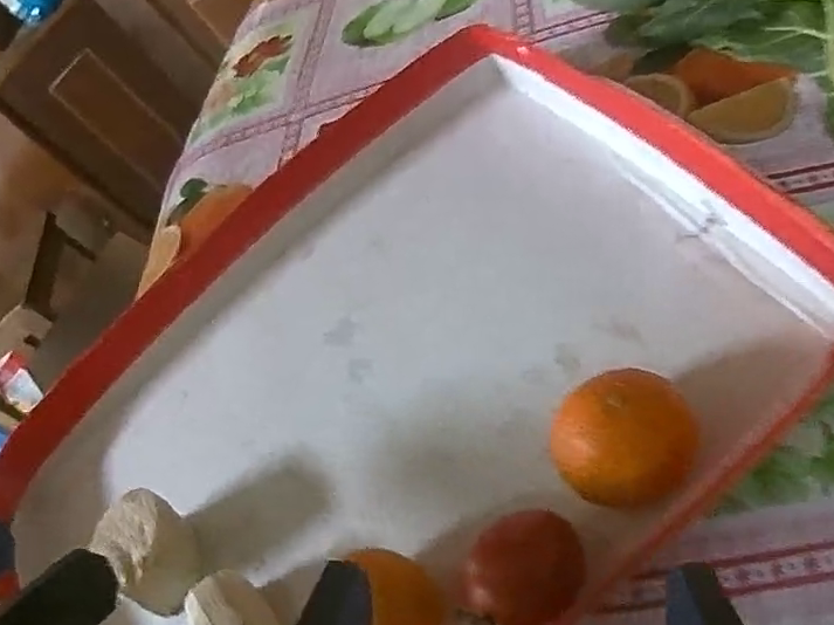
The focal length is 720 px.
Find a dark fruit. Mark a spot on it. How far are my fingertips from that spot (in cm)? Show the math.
Where the fingertips would meet: at (515, 592), depth ≈ 12.9 cm
Dark fruit: at (525, 571), depth ≈ 16.3 cm
Forward = object depth − fingertip depth = 16.3 − 12.9 = 3.4 cm
Right of the fingertips ≈ 0.3 cm
Down from the fingertips ≈ 0.5 cm
Total distance = √(forward² + right² + down²) = √(3.4² + 0.3² + 0.5²) = 3.4 cm
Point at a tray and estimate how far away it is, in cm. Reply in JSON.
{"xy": [356, 365], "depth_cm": 24.1}
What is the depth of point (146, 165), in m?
1.217
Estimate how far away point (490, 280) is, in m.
0.238
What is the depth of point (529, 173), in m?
0.253
